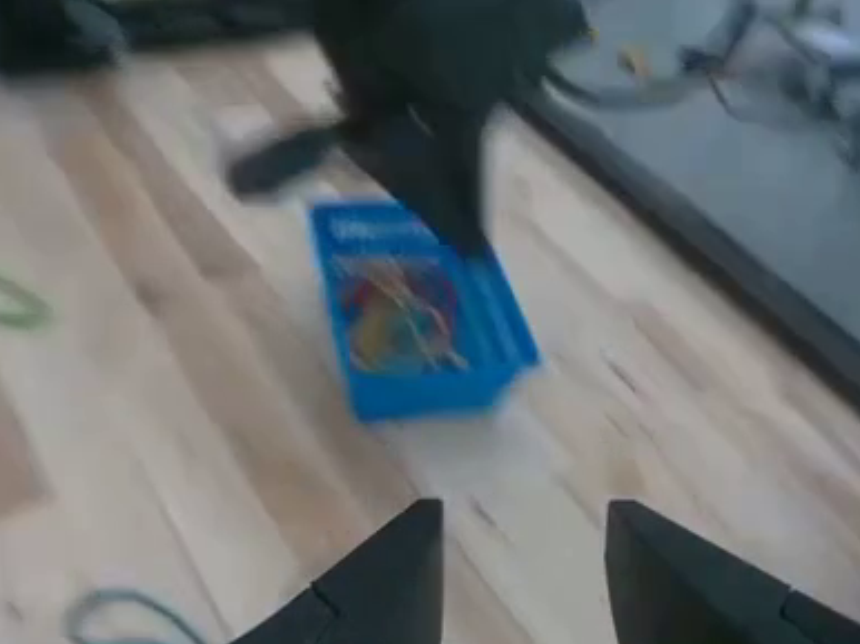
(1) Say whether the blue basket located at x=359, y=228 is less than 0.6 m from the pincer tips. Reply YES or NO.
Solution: YES
